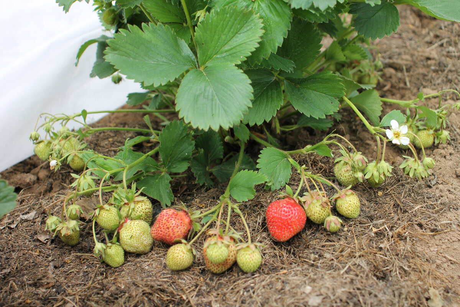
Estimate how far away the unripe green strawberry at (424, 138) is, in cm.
67.8
